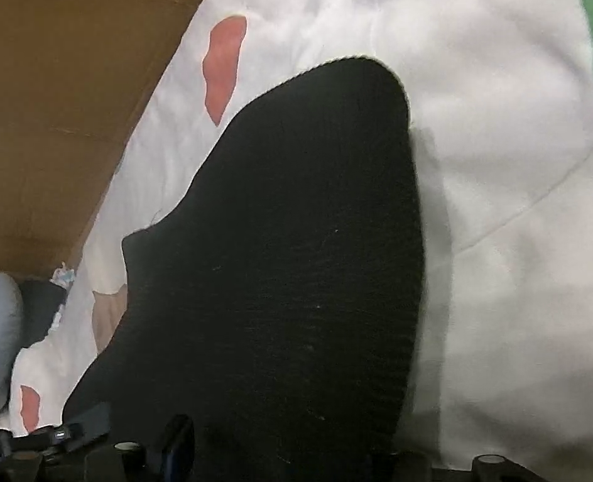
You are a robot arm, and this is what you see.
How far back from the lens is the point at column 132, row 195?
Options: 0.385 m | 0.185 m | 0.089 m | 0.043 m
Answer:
0.385 m
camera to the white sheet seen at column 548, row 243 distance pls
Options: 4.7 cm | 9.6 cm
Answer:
9.6 cm
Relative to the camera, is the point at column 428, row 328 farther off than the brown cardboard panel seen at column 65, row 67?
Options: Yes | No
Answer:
No
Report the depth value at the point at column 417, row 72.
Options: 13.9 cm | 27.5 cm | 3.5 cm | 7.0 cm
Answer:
13.9 cm
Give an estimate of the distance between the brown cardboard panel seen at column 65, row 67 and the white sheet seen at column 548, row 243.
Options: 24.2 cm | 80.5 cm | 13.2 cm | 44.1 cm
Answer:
44.1 cm
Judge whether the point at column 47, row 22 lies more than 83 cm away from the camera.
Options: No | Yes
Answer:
No
